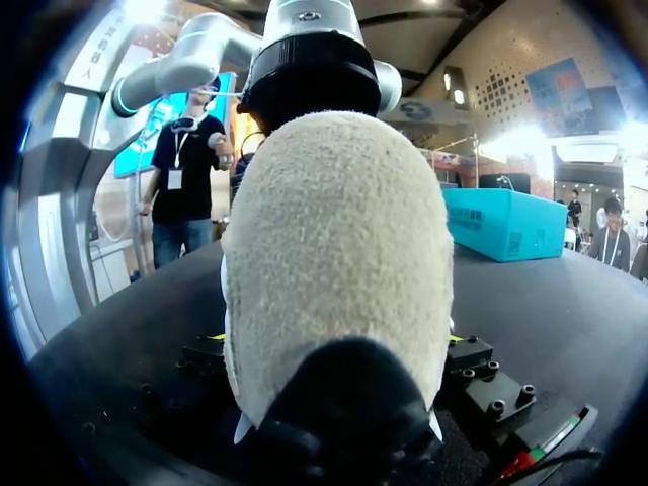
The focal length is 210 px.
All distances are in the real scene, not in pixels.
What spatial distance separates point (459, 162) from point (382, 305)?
6.257 metres

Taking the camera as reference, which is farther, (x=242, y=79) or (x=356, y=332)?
(x=242, y=79)

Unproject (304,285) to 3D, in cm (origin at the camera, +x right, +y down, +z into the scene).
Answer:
(-0.7, 0.7, 4.2)

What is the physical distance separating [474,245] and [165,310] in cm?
55.7

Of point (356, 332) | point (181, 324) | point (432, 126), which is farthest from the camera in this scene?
point (432, 126)

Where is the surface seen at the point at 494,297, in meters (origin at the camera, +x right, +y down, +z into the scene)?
(0.191, 0.059, 0.205)

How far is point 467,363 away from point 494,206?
0.402 m

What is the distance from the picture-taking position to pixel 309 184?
0.045m

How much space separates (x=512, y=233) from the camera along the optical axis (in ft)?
1.017

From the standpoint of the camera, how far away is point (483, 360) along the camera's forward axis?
60mm

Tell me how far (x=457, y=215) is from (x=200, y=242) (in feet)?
3.861

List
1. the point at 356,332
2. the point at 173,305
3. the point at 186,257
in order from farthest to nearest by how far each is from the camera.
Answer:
1. the point at 186,257
2. the point at 173,305
3. the point at 356,332

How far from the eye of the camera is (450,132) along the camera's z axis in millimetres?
4877

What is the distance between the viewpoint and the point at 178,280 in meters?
0.249

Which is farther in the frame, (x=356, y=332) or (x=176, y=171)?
(x=176, y=171)

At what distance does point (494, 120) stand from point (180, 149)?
643.7 cm

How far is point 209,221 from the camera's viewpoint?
3.360 feet

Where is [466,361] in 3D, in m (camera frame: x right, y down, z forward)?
(0.048, 0.042, 0.061)

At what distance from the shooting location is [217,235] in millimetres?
1727

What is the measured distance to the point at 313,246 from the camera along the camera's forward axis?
0.044 meters

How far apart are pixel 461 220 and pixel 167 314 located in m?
0.585

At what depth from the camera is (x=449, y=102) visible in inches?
174.73

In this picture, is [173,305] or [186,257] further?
[186,257]
